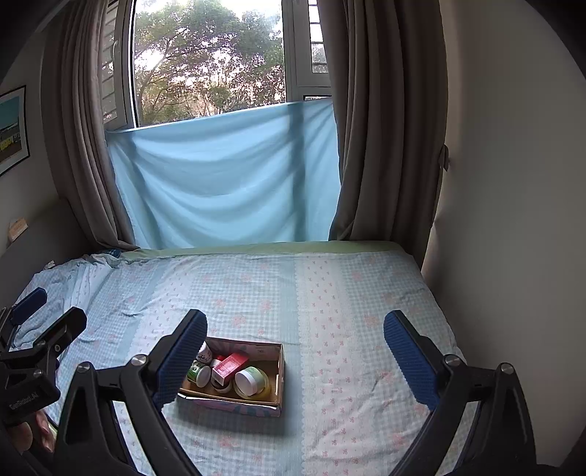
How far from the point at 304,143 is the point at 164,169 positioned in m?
0.73

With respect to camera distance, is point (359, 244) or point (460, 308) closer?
point (460, 308)

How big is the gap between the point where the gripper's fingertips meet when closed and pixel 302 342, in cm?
55.0

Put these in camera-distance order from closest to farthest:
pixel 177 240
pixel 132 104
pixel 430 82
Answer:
pixel 430 82 → pixel 132 104 → pixel 177 240

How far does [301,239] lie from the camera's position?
1261 millimetres

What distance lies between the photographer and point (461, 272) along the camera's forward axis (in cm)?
70.7

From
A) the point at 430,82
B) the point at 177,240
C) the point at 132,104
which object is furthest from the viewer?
the point at 177,240

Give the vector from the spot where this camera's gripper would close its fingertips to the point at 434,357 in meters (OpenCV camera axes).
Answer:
(0.057, 0.007, -0.057)

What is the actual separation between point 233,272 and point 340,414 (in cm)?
64.2

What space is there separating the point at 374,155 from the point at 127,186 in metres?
1.31

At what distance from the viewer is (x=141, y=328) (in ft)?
2.12

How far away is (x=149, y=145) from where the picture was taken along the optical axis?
2.974 feet

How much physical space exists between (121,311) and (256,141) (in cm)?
96.3

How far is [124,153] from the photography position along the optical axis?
2.968 feet

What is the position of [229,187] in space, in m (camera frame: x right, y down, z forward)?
(-0.324, -0.321, 1.070)

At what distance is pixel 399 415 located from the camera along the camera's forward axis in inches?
15.96

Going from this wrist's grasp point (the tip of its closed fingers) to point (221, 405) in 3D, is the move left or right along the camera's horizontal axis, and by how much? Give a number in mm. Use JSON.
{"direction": "left", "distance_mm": 175}

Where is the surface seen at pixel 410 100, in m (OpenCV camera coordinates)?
(0.451, -0.579, 0.631)

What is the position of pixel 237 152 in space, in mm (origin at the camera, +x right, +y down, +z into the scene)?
(-267, -466, 972)

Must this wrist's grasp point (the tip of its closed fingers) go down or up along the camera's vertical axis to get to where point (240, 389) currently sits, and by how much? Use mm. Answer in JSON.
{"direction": "down", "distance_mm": 311}

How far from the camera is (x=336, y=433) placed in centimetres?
39.9

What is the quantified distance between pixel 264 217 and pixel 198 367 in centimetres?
83.9

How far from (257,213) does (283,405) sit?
0.92 meters

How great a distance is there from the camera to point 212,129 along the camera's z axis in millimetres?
901

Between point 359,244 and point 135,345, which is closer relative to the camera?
point 135,345

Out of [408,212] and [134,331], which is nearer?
[134,331]

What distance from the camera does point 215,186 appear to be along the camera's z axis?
41.89 inches
